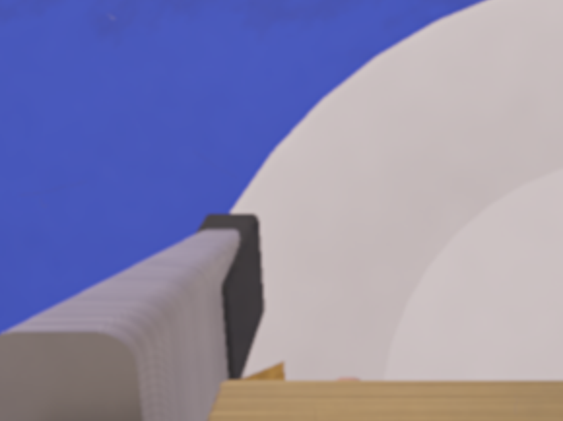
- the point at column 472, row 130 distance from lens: 216 millimeters
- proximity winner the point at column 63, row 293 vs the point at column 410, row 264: The point at column 410, row 264
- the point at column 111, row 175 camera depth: 262 millimeters
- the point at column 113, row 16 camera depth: 291 millimeters
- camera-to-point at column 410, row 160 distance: 217 millimeters
